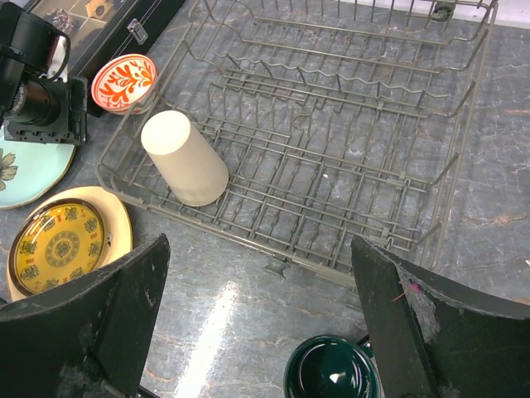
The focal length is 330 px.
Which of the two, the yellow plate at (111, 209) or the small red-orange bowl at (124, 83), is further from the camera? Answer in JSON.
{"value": "small red-orange bowl"}
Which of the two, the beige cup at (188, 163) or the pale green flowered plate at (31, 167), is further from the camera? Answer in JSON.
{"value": "pale green flowered plate"}
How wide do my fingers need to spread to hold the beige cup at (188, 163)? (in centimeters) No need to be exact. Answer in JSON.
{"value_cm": 7}
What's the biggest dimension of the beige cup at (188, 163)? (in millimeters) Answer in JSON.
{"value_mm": 140}
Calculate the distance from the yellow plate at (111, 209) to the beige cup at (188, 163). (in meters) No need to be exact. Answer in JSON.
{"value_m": 0.18}
